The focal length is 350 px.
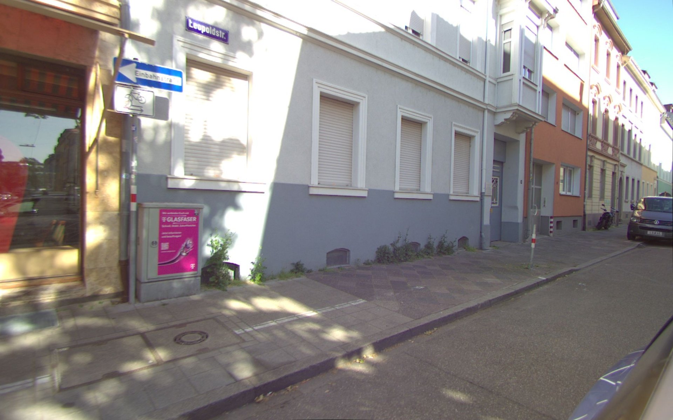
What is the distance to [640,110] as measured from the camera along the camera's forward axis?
89.1 ft

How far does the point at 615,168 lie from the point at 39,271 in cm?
2816

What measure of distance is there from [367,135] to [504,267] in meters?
4.07

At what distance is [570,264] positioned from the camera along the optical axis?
8.50m

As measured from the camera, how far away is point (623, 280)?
7.02 m

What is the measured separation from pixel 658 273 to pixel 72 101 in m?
11.3

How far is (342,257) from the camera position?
283 inches

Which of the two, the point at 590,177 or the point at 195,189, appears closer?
the point at 195,189

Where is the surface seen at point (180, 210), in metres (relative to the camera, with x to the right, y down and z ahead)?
(-2.03, 0.06, 4.67)

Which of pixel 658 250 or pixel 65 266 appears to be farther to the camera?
pixel 658 250

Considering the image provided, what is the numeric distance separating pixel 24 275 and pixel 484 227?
1073cm

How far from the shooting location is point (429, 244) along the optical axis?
29.3 feet

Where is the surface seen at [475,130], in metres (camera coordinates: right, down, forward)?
(4.30, -2.19, 10.44)

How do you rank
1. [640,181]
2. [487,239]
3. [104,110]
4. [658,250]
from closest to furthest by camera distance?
[104,110] → [487,239] → [658,250] → [640,181]

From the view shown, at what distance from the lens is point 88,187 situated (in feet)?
14.1

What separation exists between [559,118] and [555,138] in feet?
3.26

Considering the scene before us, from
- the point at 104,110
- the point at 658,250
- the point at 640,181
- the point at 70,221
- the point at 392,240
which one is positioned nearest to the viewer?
the point at 104,110

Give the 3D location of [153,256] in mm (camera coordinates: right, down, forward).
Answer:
(-2281, 620, 4441)

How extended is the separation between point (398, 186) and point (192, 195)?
15.6ft

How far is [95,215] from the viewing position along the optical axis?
4.33 m

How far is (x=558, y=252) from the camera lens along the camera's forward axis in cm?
1040

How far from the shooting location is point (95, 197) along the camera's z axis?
433 cm
